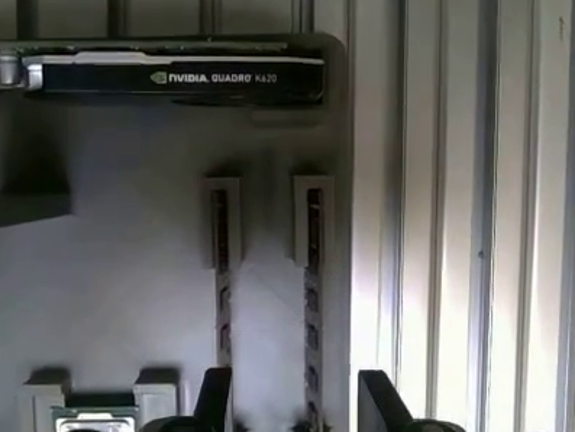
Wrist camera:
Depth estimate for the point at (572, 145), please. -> Approximately 251 mm.
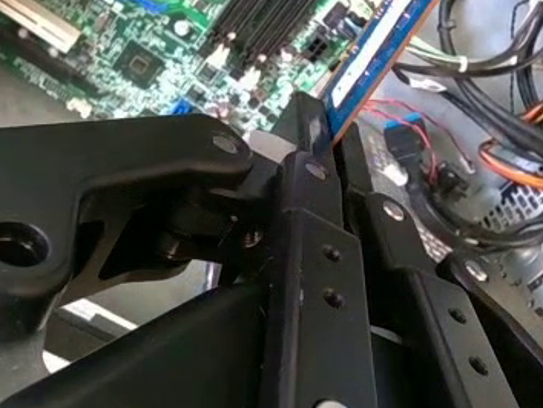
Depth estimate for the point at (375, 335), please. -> Approximately 93 mm.
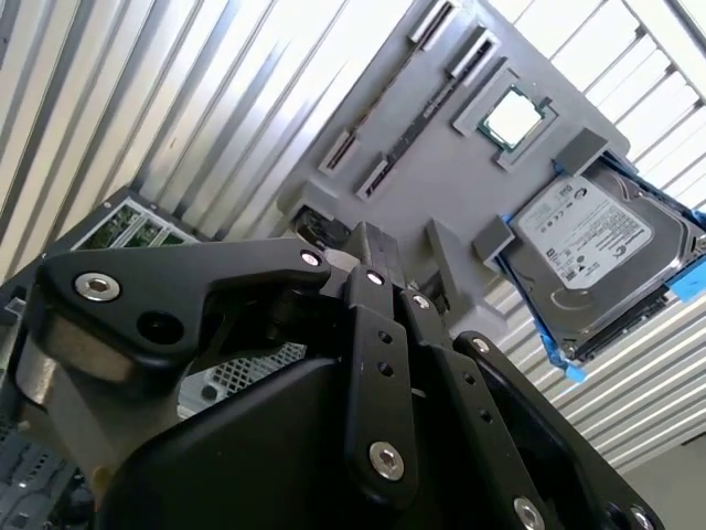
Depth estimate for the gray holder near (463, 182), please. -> Approximately 359 mm.
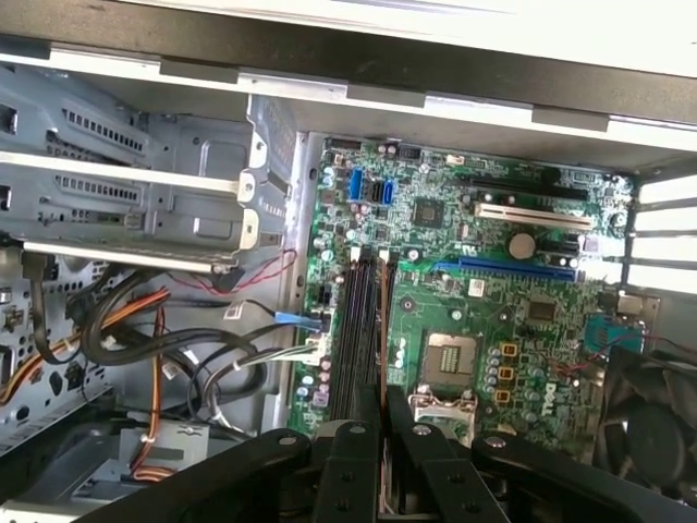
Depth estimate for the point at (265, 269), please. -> Approximately 343 mm.
